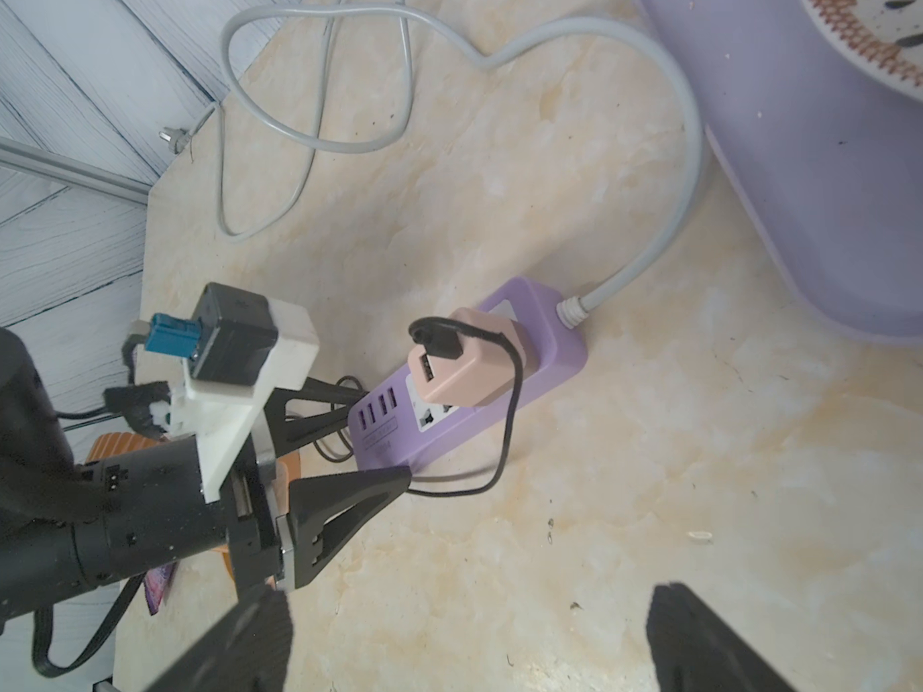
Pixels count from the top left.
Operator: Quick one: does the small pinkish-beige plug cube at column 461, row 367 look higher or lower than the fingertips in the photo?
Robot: higher
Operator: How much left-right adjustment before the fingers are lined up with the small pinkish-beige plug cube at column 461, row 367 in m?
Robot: left: 0.004
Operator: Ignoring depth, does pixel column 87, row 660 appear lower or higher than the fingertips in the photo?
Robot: lower
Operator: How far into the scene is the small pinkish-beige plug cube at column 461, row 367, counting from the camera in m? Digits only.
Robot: 0.189
